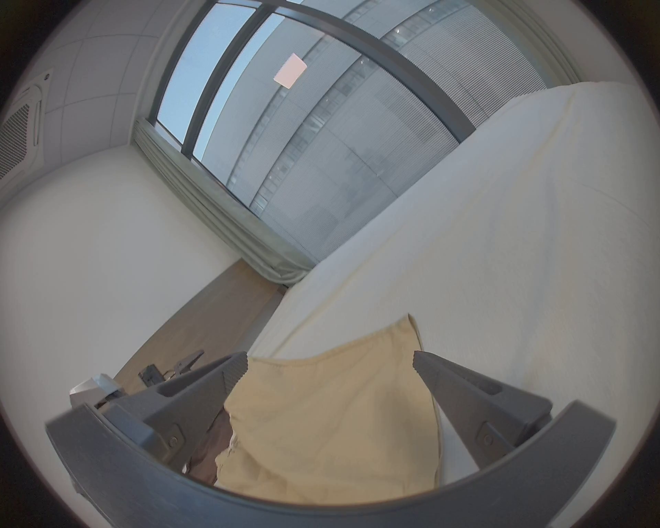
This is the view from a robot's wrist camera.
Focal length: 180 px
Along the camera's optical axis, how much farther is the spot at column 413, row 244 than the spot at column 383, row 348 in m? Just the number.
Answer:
0.148
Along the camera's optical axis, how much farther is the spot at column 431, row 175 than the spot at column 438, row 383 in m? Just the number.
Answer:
0.593
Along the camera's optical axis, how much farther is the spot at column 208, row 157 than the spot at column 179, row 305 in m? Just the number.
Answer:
0.298
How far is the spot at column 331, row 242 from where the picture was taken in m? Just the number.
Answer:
1.273
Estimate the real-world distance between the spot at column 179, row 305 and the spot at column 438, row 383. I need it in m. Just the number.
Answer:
1.274
